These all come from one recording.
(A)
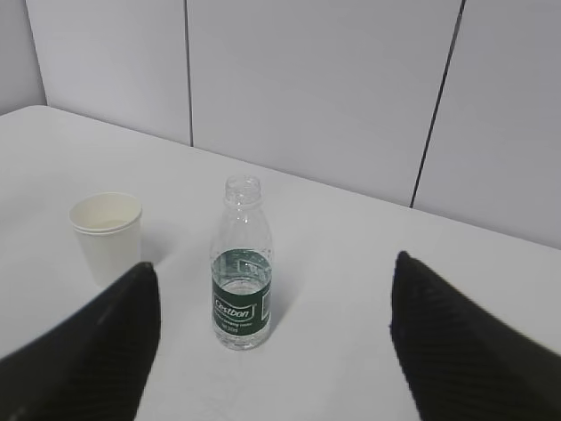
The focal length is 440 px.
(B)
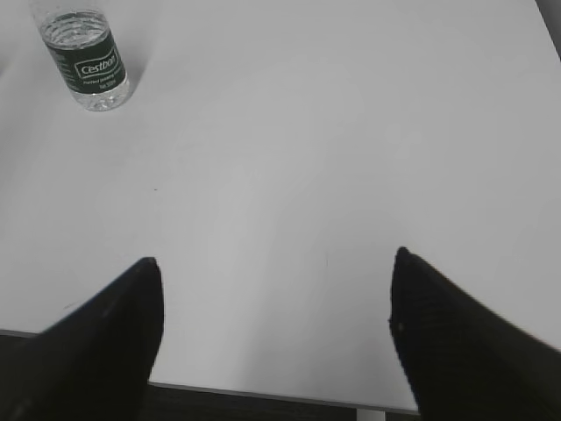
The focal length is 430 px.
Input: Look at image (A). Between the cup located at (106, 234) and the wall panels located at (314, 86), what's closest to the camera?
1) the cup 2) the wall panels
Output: 1
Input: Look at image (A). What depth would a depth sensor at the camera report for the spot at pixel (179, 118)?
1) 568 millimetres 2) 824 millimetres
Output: 2
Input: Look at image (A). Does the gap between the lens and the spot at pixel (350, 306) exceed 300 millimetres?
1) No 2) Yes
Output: 2
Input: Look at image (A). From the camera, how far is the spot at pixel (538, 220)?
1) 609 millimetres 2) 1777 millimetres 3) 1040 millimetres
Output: 1
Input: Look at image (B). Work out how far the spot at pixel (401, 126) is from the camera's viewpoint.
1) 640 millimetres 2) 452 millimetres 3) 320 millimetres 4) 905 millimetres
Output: 2
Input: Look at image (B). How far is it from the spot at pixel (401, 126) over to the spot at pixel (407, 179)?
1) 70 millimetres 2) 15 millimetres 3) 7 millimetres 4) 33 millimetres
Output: 1
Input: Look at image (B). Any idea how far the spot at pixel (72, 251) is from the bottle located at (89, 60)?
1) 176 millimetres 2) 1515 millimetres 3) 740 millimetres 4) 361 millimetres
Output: 1
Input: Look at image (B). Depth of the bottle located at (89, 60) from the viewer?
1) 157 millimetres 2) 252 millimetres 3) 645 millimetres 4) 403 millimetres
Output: 4
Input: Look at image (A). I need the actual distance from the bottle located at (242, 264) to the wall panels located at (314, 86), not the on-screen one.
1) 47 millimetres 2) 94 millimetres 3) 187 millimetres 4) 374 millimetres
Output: 4
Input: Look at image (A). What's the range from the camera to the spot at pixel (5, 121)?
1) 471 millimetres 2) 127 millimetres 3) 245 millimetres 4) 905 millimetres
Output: 4
